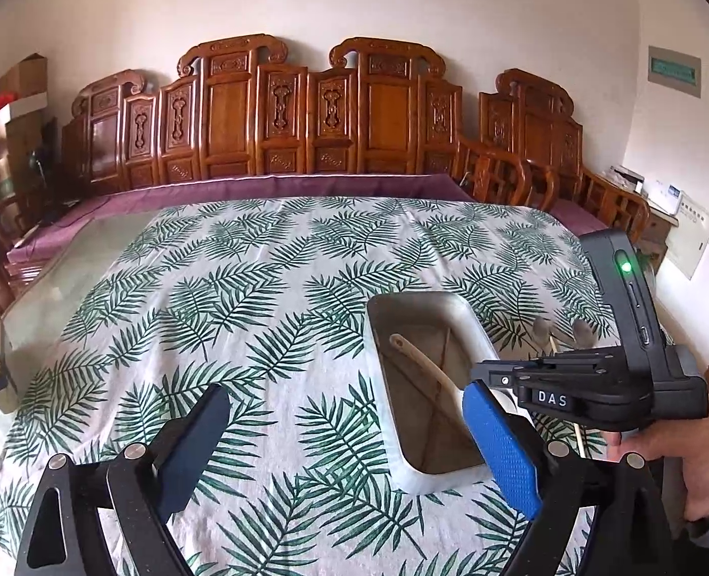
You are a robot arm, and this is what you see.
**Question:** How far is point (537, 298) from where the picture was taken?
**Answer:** The camera sees point (537, 298) at a depth of 45cm.

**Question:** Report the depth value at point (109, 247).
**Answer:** Along the camera's viewing axis, point (109, 247) is 52cm out.

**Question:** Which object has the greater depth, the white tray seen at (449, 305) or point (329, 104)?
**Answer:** Seen from the camera, of the white tray seen at (449, 305) and point (329, 104) the further one is point (329, 104).

